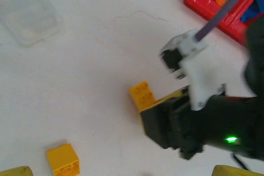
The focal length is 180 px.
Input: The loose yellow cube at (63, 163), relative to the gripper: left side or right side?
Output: Left
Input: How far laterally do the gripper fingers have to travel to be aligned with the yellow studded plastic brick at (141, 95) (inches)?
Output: 1.2 inches to the right
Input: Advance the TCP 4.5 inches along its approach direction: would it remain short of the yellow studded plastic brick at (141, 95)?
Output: Yes
